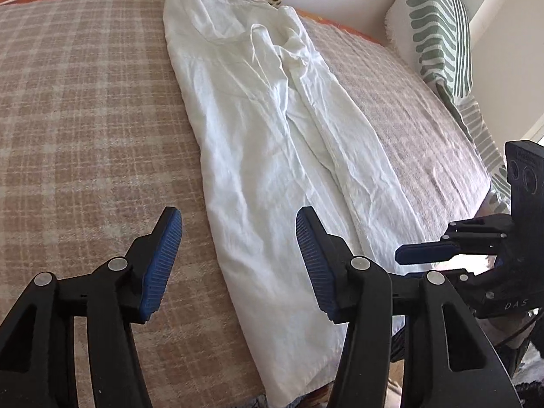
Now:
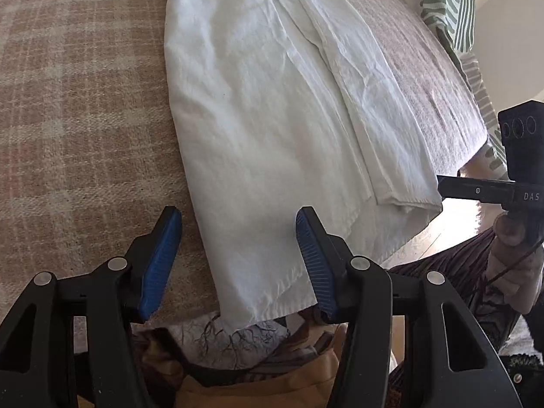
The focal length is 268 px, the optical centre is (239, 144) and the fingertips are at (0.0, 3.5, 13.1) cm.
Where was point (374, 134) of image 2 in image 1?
[378, 248]
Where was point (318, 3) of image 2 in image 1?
[329, 115]
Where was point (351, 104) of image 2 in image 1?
[359, 224]
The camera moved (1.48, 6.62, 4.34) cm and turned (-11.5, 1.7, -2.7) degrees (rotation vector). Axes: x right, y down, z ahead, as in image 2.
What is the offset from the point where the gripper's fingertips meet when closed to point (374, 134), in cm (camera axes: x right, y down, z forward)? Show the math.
Match in image 1: (378, 248)
Lens distortion: too large to triangulate
Depth: about 19.1 cm
Right of the camera: about 10.6 cm
Down from the camera: about -0.8 cm
From the fingertips = (right, down, depth) - fingertips = (10.6, -0.8, 19.1) - (0.0, 3.5, 13.1) = (10.6, -4.3, 6.0) cm
If I closed now, would that point be between the fingertips? no
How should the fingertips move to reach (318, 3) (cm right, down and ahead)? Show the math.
Match in image 1: (329, 115)
Lens distortion: too large to triangulate
Depth: about 26.2 cm
Right of the camera: about 8.8 cm
Down from the camera: about -15.8 cm
From the fingertips = (right, down, depth) - fingertips = (8.8, -15.8, 26.2) - (0.0, 3.5, 13.1) = (8.8, -19.3, 13.1) cm
If I closed now, would that point be between the fingertips? no
